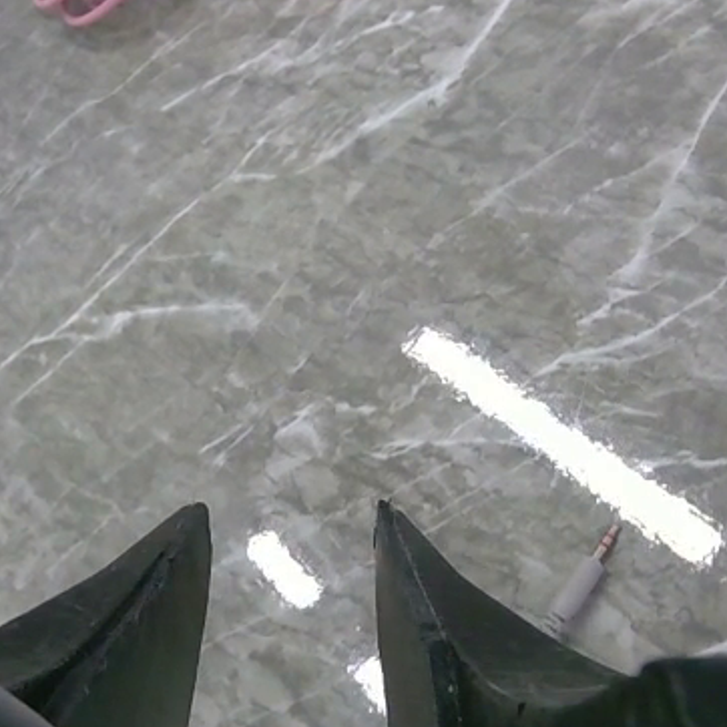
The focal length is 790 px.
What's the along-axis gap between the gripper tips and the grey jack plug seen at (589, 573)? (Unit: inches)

approx. 1.8 in

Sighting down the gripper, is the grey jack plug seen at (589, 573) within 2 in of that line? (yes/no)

no

